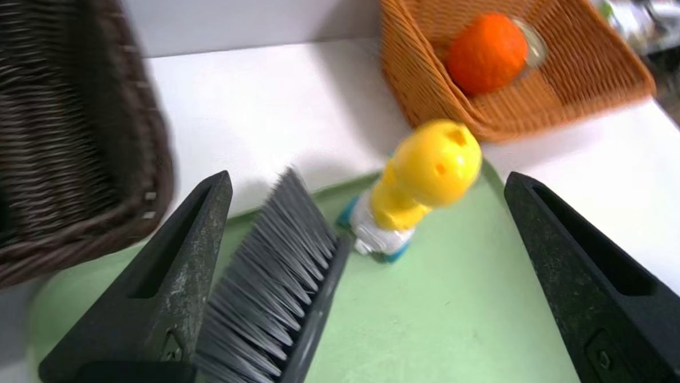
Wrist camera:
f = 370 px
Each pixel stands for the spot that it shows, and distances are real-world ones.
- the point at (119,308) ↔ the point at (279,19) distance: 13 inches
- Euclidean the point at (368,262)–the point at (482,303): 4 inches
- depth to the point at (288,357): 8 inches
- the point at (288,357) → the point at (620,213) length: 16 inches
